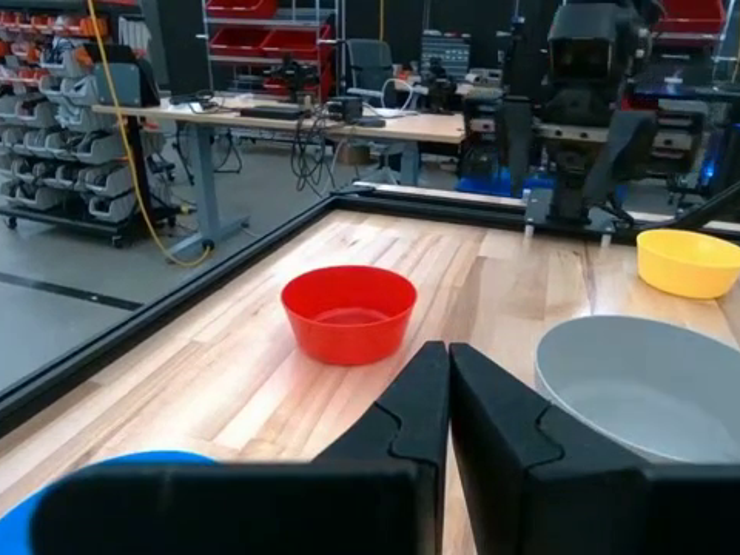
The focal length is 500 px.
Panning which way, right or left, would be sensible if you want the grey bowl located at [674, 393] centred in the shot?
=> right
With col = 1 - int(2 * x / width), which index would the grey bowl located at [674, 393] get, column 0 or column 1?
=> column 0
